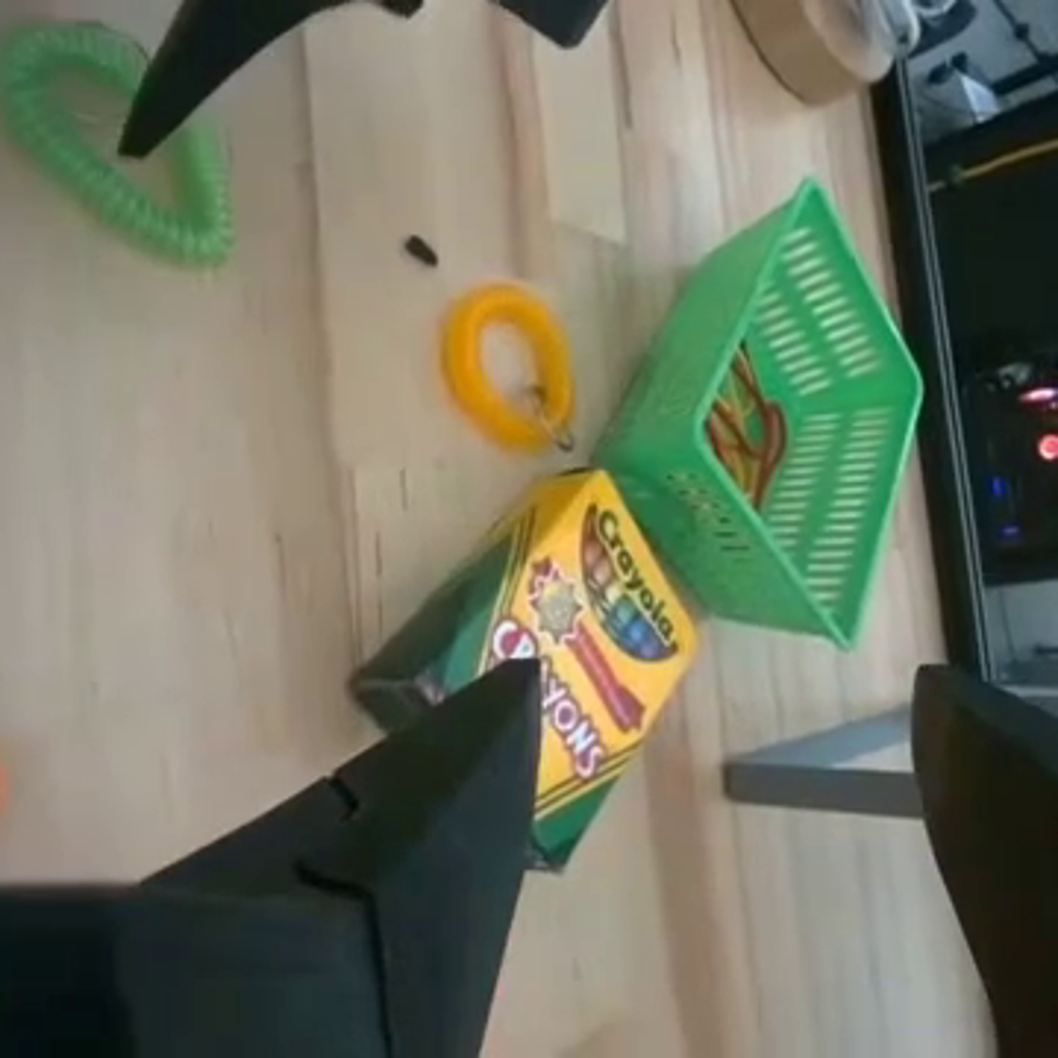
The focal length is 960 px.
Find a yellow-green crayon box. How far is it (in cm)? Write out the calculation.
Location: (562, 598)
Edge pixels: (460, 569), (642, 736)
Apparent span = sqrt((642 - 460)^2 + (736 - 569)^2) = 247 px
True span: about 7.5 cm
Depth = focal length * true span / apparent span = 960 * 7.5 / 247 = 29.1 cm
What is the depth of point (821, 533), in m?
0.384
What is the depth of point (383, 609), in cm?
25.8
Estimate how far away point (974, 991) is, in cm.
52.0
